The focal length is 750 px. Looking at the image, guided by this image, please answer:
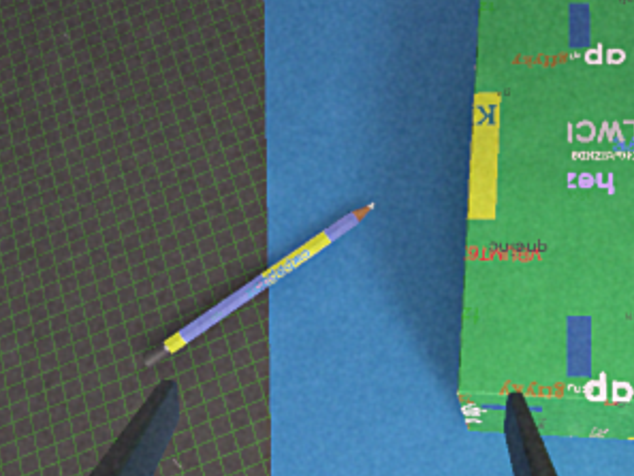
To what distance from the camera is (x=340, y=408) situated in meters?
0.358

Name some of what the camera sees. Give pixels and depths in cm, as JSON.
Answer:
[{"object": "pencil", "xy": [252, 289], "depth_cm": 38.9}]

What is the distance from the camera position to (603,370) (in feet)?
0.855

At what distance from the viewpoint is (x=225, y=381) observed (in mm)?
381

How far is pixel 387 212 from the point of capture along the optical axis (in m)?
0.397

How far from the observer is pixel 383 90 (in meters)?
0.430

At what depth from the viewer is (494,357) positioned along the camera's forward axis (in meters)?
0.272

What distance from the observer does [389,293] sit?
1.238 ft
